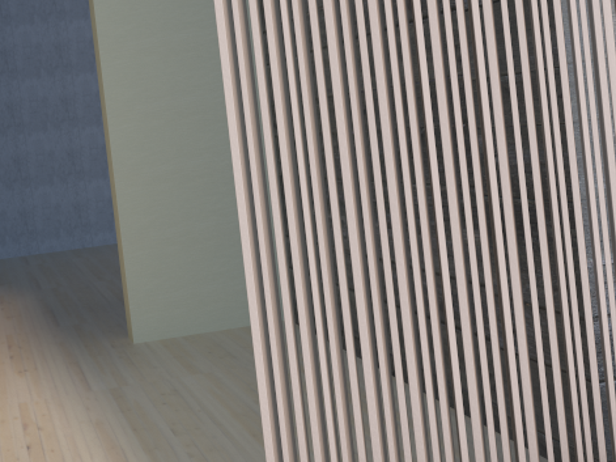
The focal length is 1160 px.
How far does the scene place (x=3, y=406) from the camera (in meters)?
4.62

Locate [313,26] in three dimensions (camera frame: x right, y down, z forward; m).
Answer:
(0.01, -0.38, 2.17)

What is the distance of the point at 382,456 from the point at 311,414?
0.17 metres

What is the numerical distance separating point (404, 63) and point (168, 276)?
11.9 ft

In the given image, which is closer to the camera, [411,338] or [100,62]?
[411,338]

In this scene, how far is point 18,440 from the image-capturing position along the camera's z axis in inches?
160

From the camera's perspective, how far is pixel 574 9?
2314 millimetres

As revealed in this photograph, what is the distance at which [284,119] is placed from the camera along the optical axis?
85.4 inches

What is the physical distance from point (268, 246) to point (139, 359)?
322cm

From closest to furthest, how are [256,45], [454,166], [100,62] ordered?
[256,45]
[454,166]
[100,62]

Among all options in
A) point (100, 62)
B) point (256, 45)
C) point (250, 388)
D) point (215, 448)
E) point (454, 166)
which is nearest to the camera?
point (256, 45)

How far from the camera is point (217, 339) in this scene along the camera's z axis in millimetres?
5561

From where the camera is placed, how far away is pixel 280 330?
223cm

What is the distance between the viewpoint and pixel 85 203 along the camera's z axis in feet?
35.3

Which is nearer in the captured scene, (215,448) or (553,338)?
(553,338)

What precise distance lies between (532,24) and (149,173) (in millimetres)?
3550

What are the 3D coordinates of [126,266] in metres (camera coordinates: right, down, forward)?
(-0.89, 0.17, 5.64)

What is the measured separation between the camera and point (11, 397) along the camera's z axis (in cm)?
477

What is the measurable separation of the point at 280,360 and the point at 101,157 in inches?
347

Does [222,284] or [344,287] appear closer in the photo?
[344,287]

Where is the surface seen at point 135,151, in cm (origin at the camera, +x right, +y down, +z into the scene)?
(-84, -39, 561)

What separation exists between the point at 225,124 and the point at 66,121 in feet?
17.3

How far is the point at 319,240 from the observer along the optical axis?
2.20 metres
